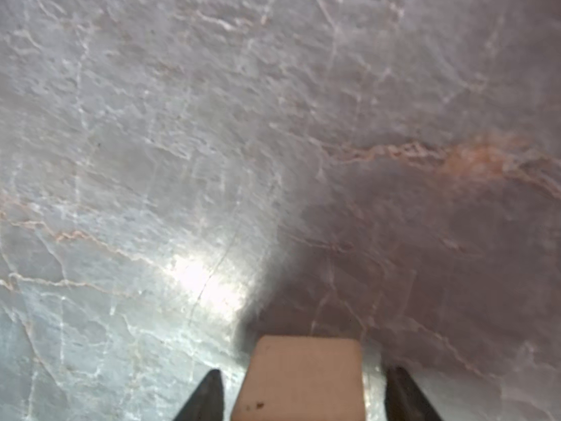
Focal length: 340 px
[request] For point (153, 341) and point (204, 78), which is farther from the camera?
1. point (204, 78)
2. point (153, 341)
[reply] 2.
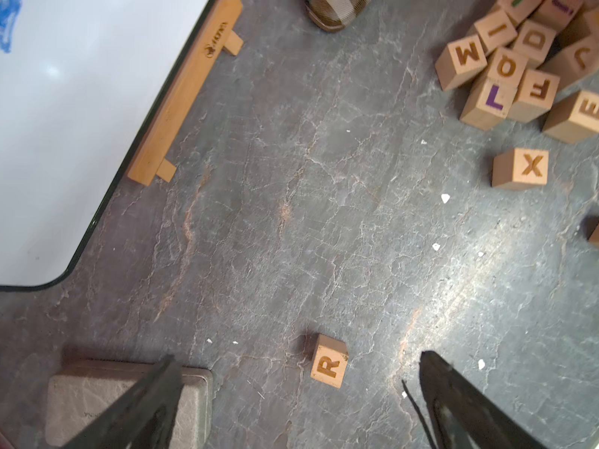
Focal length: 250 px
[request] For point (267, 387) and point (133, 165), which is farther from the camera?
1. point (267, 387)
2. point (133, 165)
[reply] 1.
